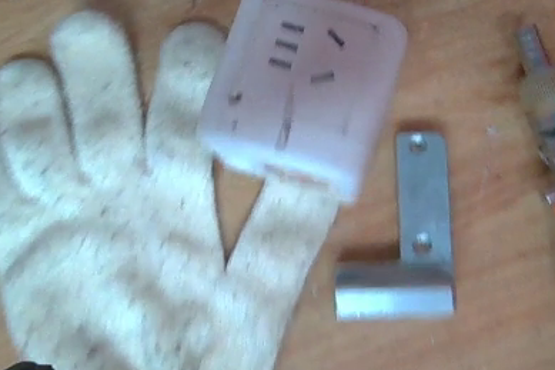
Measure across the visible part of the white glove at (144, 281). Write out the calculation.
True size ≈ 14.6 cm
Edges: (10, 333), (338, 207)
Apparent size = √((338 - 10)² + (333 - 207)²) = 351 px
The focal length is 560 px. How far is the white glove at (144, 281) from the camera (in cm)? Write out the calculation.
Depth = focal length · true size / apparent size = 560 · 14.6 / 351 = 23.3 cm
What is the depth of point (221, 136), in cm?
17.5
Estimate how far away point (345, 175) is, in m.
0.173
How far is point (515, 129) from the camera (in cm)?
22.7
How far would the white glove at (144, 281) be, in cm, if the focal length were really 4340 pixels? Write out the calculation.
Depth = focal length · true size / apparent size = 4340 · 14.6 / 351 = 180.5 cm
